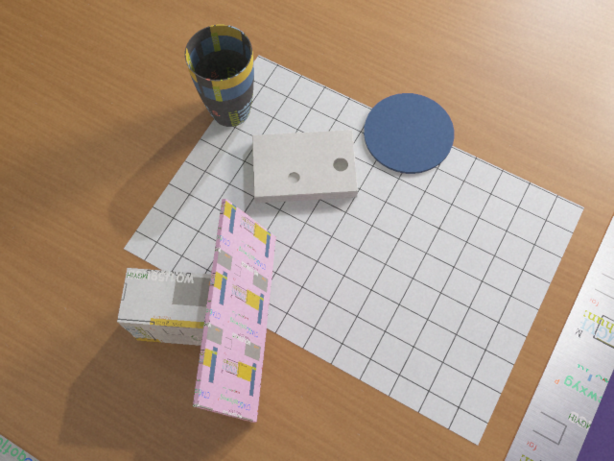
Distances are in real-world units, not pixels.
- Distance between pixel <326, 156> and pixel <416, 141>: 94 mm
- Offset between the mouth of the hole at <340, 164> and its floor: 9 mm
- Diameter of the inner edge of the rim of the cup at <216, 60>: 59 mm
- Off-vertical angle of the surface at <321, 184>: 90 deg
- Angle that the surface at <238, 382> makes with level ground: 65 deg
